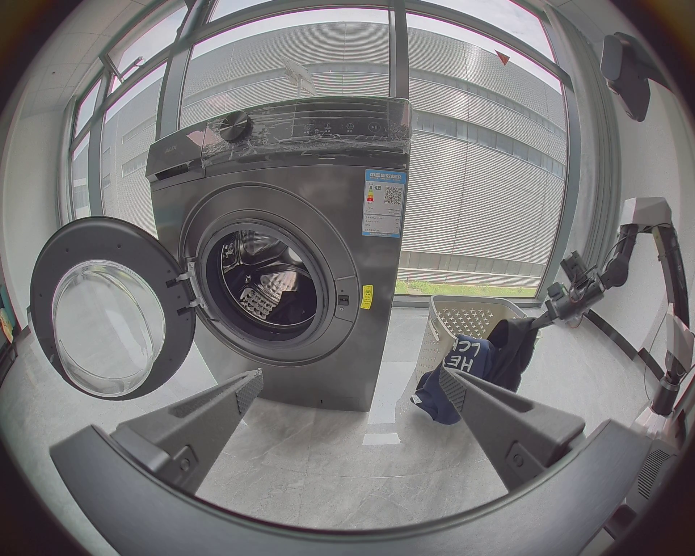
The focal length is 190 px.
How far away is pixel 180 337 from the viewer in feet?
1.210

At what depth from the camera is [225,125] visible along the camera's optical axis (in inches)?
9.19

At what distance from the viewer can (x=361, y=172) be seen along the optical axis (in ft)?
0.898

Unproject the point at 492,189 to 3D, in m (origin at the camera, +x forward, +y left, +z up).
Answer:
(0.929, -0.916, 0.558)

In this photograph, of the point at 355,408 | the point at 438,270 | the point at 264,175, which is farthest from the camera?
the point at 438,270

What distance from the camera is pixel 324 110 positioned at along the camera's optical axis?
9.24 inches

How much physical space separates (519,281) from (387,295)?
5.072 ft

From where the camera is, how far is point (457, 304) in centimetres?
65.0

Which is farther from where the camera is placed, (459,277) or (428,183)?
(459,277)

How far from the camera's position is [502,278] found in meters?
1.178

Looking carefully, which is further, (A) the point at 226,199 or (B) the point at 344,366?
(B) the point at 344,366

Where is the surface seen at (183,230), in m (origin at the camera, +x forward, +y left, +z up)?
(0.339, 0.375, 0.109)

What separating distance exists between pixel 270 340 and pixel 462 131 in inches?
54.74

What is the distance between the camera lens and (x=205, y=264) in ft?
1.221

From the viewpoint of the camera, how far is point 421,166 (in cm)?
92.7

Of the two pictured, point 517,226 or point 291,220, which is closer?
point 291,220

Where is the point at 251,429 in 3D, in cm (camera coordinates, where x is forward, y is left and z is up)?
(47.4, 31.6, -50.5)

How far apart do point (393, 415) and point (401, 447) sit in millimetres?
120

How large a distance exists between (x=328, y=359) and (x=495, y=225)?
4.266 ft

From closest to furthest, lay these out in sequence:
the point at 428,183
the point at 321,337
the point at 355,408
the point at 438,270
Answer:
the point at 321,337 → the point at 355,408 → the point at 428,183 → the point at 438,270

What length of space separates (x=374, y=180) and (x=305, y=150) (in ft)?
0.393

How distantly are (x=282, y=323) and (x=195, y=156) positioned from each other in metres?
0.467

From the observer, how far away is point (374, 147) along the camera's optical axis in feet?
0.824
